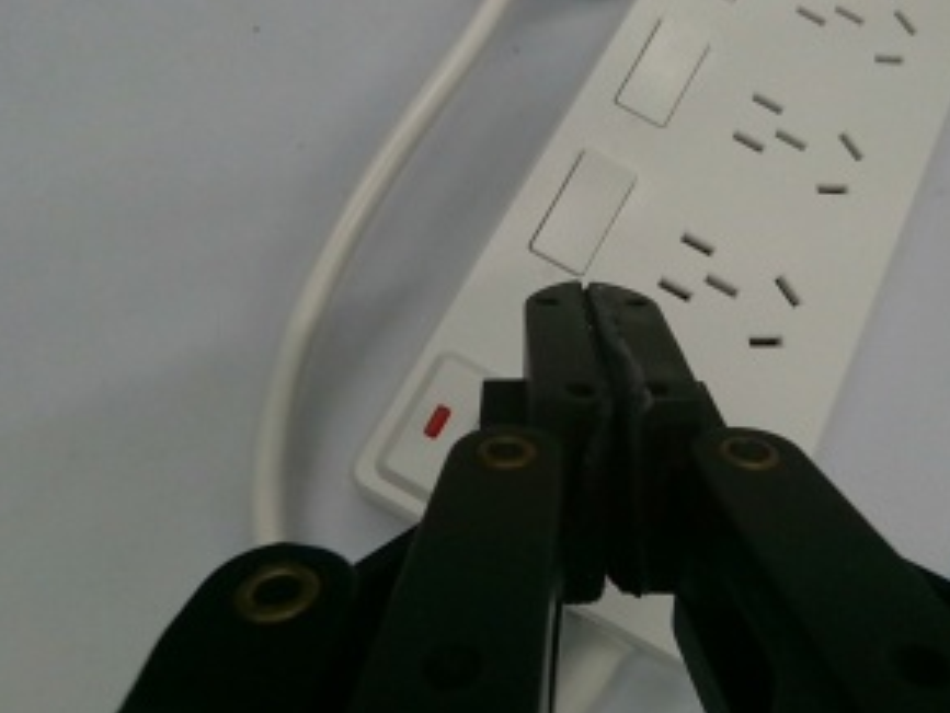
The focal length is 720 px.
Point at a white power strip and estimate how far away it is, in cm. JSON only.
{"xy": [718, 192], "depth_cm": 16.9}
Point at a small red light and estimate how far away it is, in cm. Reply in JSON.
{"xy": [442, 412], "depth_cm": 14.5}
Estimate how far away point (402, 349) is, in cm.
17.5
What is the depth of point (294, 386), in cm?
15.1
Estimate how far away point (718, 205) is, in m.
0.168
